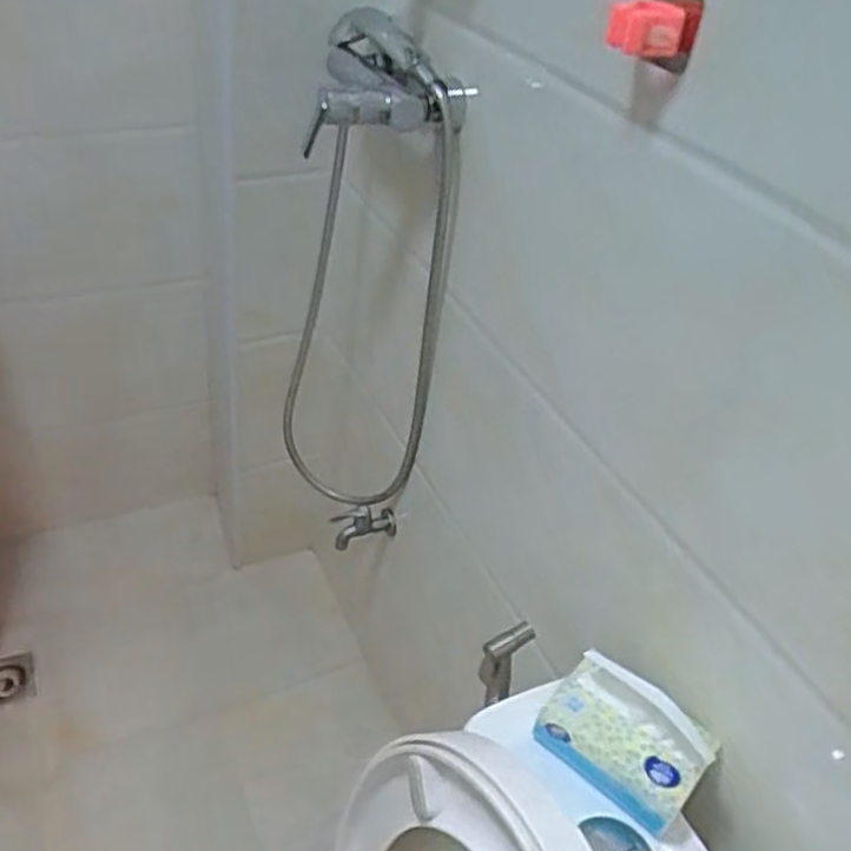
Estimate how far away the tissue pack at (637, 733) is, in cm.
72.9
